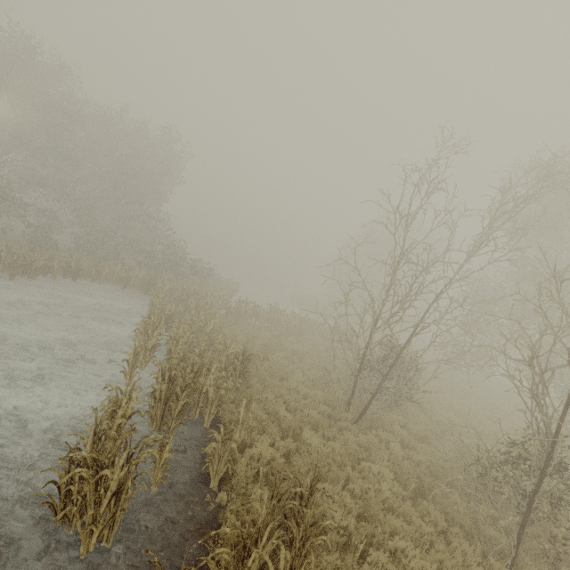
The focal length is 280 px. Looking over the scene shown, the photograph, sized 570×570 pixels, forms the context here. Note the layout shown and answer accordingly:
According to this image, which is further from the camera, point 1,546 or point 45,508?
point 45,508

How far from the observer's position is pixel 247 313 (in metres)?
22.0

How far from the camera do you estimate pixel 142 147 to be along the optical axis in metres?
29.5

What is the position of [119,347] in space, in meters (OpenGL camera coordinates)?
(-6.85, -2.60, -11.81)

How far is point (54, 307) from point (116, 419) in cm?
1145

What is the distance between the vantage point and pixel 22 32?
74.6ft

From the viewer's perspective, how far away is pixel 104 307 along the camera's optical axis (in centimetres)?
1631

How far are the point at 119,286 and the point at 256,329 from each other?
455 inches

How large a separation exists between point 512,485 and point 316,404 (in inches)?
227

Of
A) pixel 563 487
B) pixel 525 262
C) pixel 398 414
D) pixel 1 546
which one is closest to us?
pixel 1 546

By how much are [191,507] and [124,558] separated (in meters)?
1.35

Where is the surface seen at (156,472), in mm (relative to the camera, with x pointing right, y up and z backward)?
(-2538, -3698, -5621)

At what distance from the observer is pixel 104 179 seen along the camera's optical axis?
24891mm

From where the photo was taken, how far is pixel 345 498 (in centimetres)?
660

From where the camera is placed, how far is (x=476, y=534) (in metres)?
6.44

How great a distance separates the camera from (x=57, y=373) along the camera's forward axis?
8.82m

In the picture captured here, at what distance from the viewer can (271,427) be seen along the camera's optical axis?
27.3ft

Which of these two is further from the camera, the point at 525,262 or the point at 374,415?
the point at 525,262

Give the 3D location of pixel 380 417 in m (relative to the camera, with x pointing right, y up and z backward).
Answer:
(3.64, -5.02, -10.83)

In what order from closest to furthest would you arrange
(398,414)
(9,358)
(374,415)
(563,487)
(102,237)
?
1. (563,487)
2. (9,358)
3. (374,415)
4. (398,414)
5. (102,237)

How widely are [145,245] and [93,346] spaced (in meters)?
23.0

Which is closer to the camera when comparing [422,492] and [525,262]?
[422,492]
